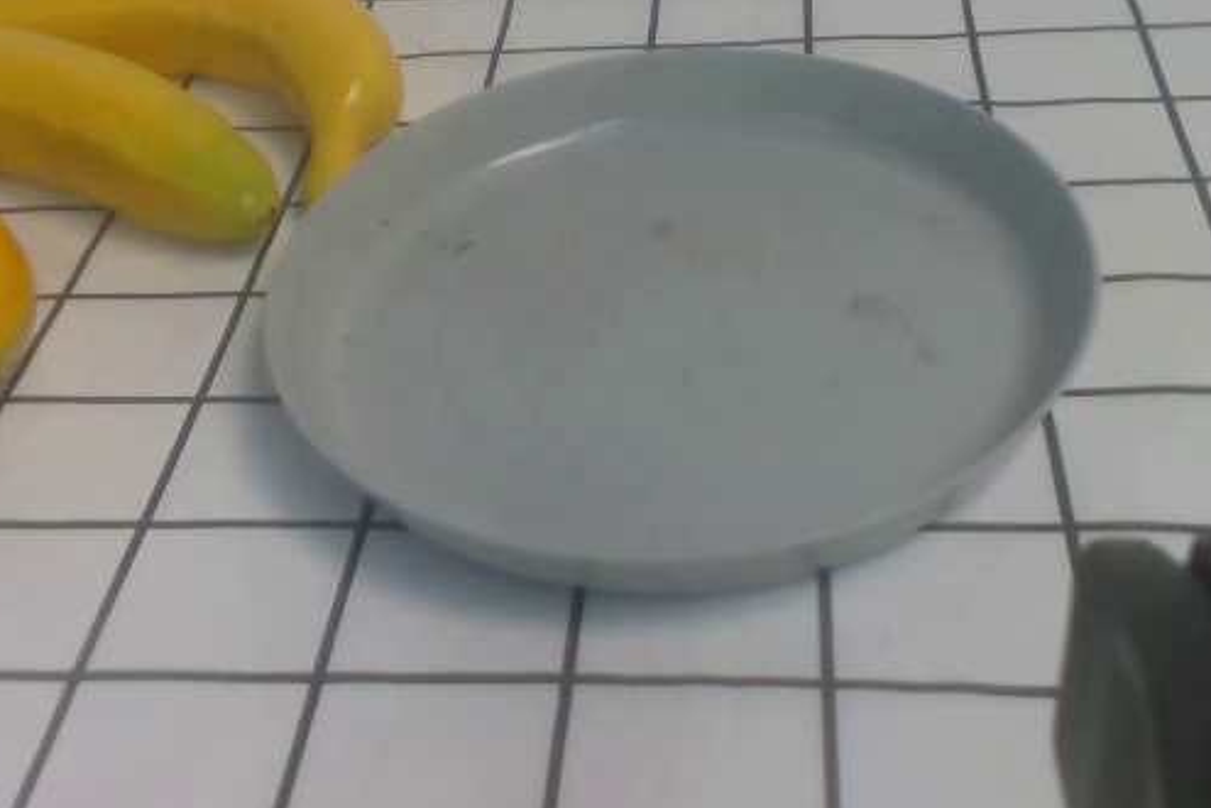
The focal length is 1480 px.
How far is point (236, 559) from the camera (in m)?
0.311
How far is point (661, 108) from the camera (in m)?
0.415
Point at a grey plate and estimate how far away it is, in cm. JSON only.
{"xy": [671, 324], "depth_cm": 35.2}
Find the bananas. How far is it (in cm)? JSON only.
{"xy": [160, 3], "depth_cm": 43.4}
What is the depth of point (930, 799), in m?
0.255
